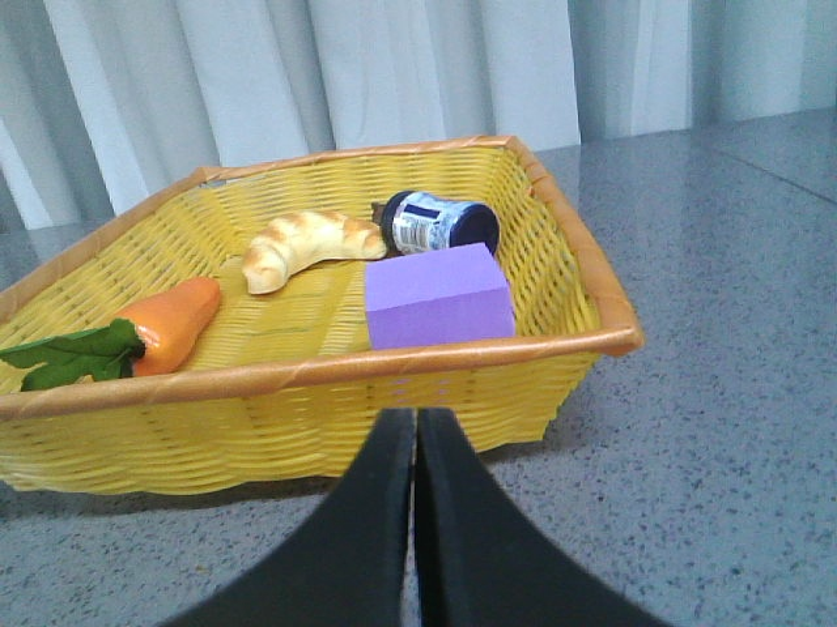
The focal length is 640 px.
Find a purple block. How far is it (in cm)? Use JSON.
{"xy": [437, 297], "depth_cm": 26.3}
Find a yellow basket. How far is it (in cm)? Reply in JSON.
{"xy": [277, 397], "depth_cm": 22.3}
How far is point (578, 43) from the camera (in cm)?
71.8
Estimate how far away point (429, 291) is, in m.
0.270
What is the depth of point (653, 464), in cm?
26.3
